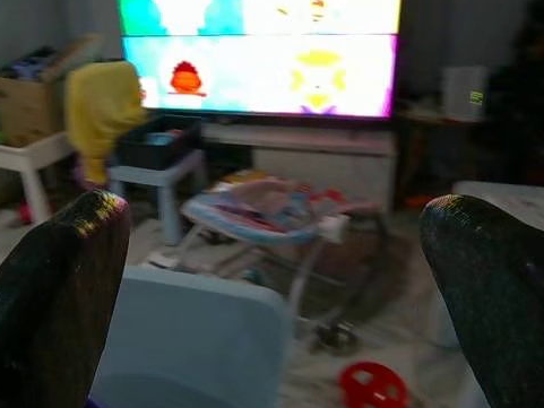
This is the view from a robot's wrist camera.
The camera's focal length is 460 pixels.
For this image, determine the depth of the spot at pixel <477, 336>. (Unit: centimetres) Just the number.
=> 8.8
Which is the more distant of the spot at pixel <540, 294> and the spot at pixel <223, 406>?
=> spot at pixel <223, 406>
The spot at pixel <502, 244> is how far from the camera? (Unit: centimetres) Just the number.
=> 8.0
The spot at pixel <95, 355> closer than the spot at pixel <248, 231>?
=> yes
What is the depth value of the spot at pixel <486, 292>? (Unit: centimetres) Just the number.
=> 8.3
